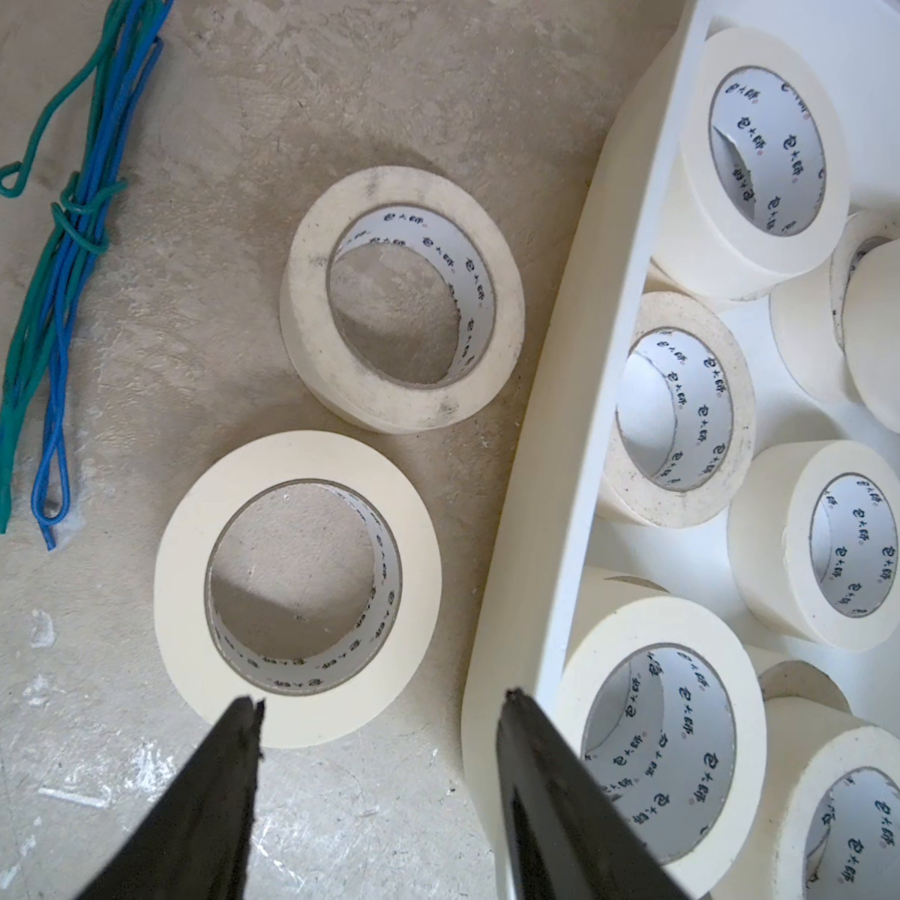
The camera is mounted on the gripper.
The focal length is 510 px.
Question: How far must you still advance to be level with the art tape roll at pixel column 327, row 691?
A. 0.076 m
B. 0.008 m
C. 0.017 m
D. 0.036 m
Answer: A

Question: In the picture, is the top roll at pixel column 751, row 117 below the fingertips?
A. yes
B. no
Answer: B

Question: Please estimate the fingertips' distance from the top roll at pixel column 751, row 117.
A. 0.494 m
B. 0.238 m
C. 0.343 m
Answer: C

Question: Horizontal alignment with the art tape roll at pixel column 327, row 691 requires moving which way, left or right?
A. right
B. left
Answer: B

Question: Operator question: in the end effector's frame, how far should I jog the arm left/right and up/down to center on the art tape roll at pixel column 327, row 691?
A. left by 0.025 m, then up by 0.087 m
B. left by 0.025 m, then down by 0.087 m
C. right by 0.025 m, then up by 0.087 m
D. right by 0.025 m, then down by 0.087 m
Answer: B

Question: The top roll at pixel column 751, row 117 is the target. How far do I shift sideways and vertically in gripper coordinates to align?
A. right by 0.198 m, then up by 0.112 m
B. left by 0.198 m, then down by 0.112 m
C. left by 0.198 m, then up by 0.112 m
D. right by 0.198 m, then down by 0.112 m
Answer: A

